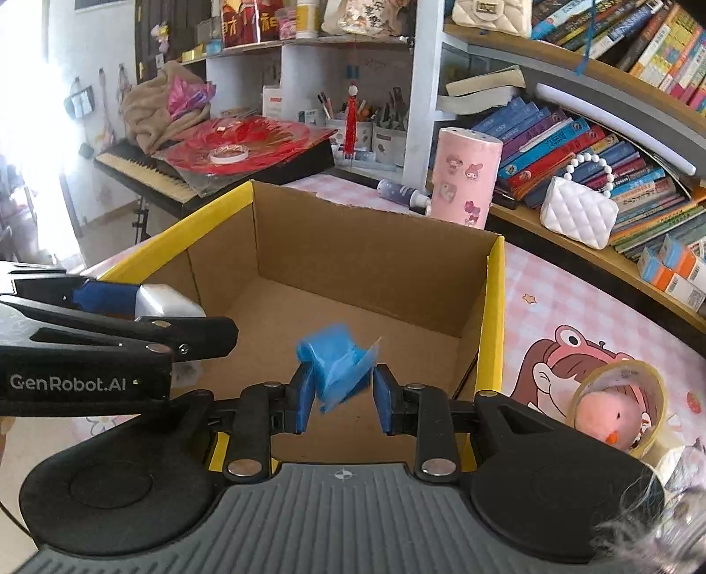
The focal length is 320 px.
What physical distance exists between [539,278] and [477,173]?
6.87 inches

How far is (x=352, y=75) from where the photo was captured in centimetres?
81.5

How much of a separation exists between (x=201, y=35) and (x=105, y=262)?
3.231 feet

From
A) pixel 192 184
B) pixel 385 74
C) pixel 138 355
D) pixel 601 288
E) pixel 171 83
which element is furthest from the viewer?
pixel 171 83

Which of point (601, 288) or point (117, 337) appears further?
point (601, 288)

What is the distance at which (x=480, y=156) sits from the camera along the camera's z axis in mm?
358

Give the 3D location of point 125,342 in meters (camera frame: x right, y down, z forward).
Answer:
(-0.061, 0.014, 0.079)

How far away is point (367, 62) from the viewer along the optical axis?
2.515 ft

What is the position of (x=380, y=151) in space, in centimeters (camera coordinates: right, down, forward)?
(9.3, -33.3, 72.2)

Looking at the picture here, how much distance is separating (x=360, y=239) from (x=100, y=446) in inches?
10.22

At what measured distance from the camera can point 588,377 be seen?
0.206 metres

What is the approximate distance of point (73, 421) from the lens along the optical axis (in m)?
0.204

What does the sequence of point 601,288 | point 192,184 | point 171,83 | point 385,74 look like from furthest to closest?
point 171,83 → point 385,74 → point 192,184 → point 601,288

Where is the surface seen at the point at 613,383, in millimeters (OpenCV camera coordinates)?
(218, 72, 189)

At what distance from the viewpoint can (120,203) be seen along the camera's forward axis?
6.981 ft

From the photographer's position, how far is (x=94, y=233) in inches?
78.92

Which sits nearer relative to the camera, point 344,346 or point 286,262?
point 344,346

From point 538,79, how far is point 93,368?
665mm

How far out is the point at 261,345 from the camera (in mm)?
300

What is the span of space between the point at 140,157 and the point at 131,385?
38.12 inches

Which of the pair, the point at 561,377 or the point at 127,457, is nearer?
the point at 127,457

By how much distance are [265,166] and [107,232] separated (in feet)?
7.177

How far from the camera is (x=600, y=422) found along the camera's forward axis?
17.5cm
